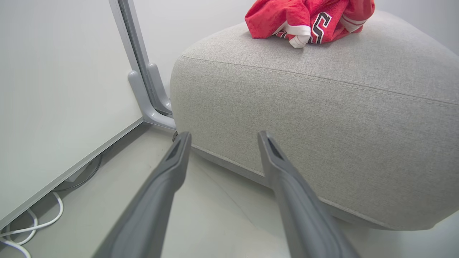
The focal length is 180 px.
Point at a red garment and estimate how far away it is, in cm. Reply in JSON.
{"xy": [285, 18], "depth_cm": 26.8}
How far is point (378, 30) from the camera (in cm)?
32.0
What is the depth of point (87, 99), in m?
0.456
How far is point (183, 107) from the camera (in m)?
0.396
